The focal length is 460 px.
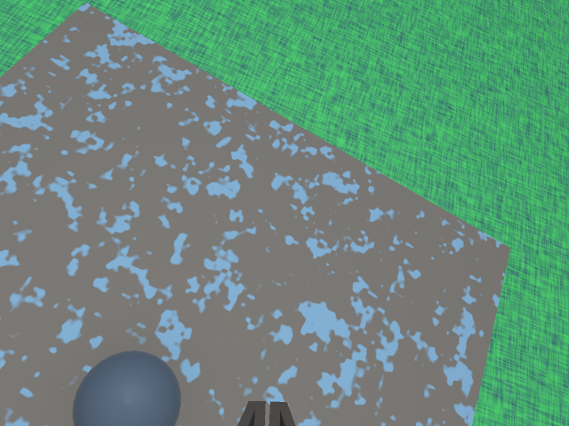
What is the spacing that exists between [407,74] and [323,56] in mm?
65

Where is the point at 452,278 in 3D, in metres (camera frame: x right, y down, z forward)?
(0.098, 0.038, 0.266)

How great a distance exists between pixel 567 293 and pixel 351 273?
0.488 ft

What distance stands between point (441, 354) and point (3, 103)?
10.42 inches

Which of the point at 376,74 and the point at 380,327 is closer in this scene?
the point at 380,327

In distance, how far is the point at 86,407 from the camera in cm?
16.1

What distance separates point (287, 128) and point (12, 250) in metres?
0.16

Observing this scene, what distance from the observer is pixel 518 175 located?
319mm

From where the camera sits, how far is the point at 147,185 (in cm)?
23.7

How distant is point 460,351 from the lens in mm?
248

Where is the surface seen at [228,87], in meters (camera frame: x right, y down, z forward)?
(-0.034, -0.077, 0.278)

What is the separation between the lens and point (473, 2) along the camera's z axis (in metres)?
0.39

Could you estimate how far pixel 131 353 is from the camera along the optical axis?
177mm

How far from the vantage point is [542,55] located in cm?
38.4

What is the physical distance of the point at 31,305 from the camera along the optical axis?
20.0cm

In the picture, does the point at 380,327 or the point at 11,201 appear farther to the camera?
the point at 380,327

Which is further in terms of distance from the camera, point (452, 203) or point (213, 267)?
point (452, 203)
